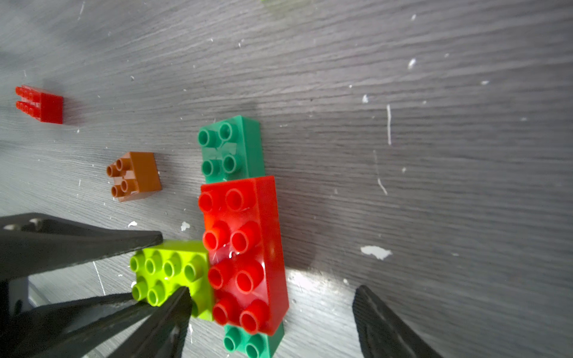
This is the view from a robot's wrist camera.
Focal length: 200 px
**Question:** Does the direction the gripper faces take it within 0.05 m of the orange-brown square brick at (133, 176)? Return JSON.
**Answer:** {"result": false}

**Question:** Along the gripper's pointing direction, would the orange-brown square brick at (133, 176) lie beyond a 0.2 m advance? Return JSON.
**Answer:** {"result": false}

